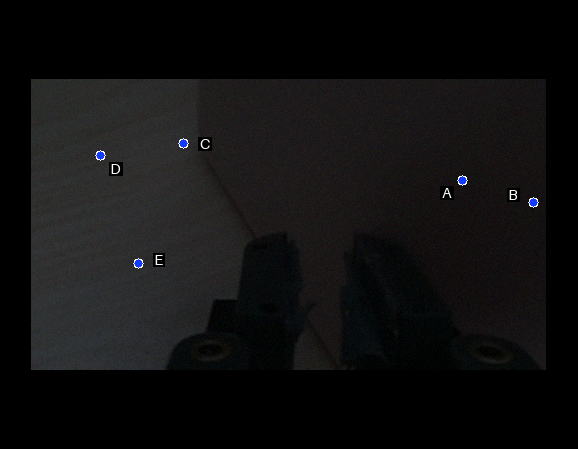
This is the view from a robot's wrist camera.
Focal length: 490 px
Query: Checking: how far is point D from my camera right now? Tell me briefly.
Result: About 184 mm.
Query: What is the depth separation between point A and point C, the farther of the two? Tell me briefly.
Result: Something like 115 mm.
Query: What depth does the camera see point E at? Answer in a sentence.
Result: I'd estimate 157 mm.
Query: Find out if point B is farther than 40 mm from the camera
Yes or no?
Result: yes
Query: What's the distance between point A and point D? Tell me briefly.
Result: approx 145 mm
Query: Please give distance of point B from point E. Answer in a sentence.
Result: I get 121 mm.
